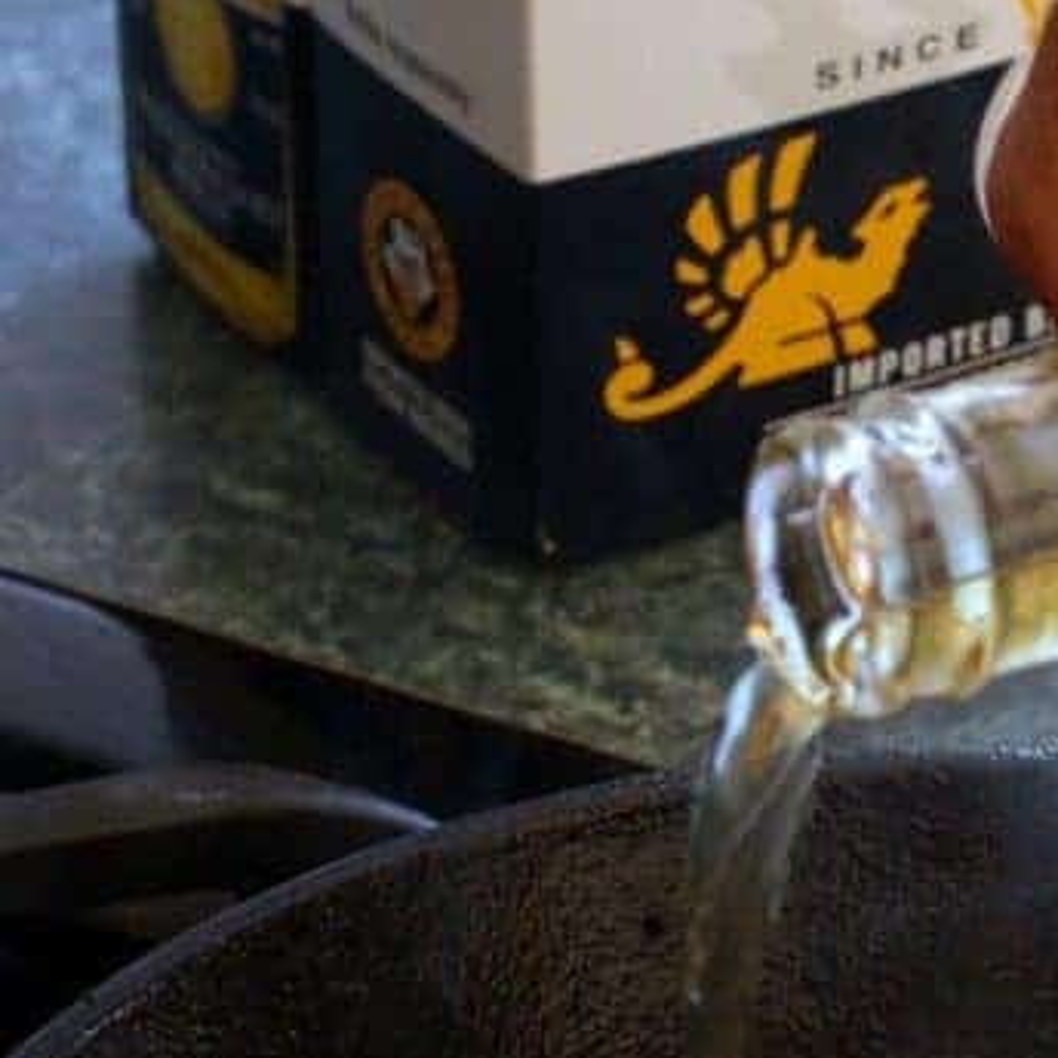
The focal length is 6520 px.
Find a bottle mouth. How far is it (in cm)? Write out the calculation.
Location: (868, 558)
Edge pixels: (853, 407), (890, 715)
Apparent size = √((890 − 853)² + (715 − 407)²) = 310 px
Real size ≈ 2.8 cm
Distance from the camera = focal length × real size / apparent size = 6520 × 2.8 / 310 = 58.9 cm
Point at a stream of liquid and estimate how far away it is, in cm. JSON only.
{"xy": [715, 1056], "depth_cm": 64.0}
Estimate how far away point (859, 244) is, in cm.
81.7
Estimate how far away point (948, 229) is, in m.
0.826
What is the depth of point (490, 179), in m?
0.787
